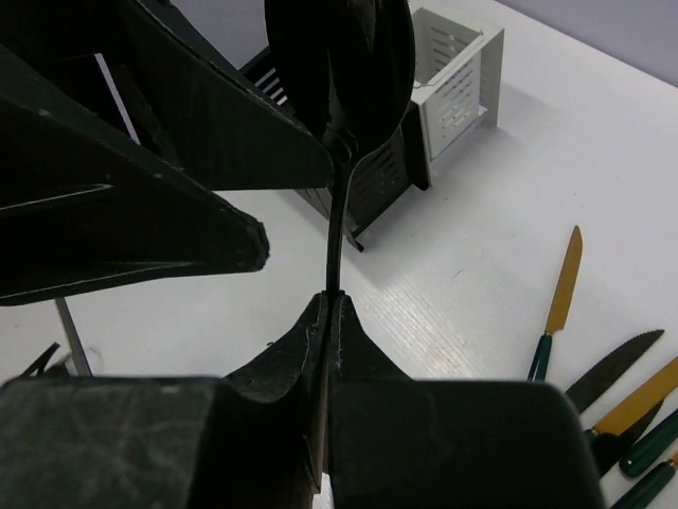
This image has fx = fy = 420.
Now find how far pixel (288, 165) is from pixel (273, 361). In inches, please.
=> 2.8 inches
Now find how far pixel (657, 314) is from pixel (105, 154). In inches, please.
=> 16.6 inches
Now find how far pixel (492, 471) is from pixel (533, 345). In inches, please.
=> 15.0 inches
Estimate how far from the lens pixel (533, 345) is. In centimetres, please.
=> 36.9 centimetres
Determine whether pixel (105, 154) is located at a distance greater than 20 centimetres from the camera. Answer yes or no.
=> no
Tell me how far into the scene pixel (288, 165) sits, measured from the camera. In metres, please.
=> 0.135 metres
